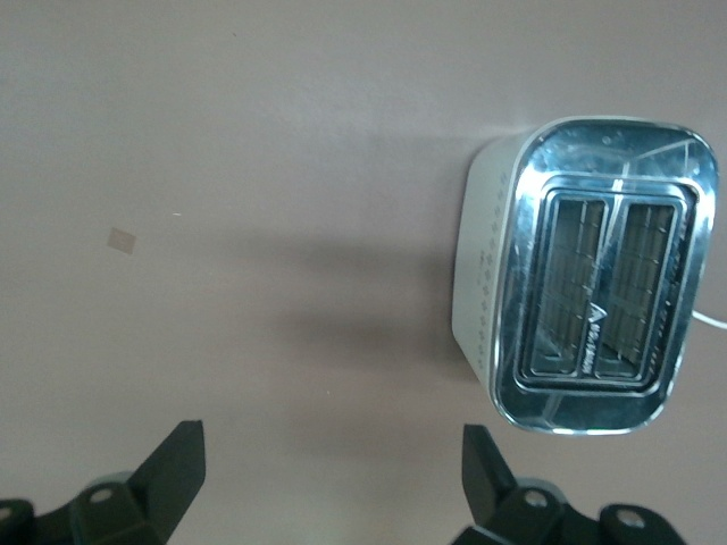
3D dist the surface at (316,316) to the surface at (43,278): 32.3 centimeters.
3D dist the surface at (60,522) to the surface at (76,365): 52.2 centimeters.
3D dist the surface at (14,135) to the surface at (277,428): 45.1 centimeters.
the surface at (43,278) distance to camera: 51.2 centimeters.
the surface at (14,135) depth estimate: 47.9 centimeters.
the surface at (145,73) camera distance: 46.7 centimeters.
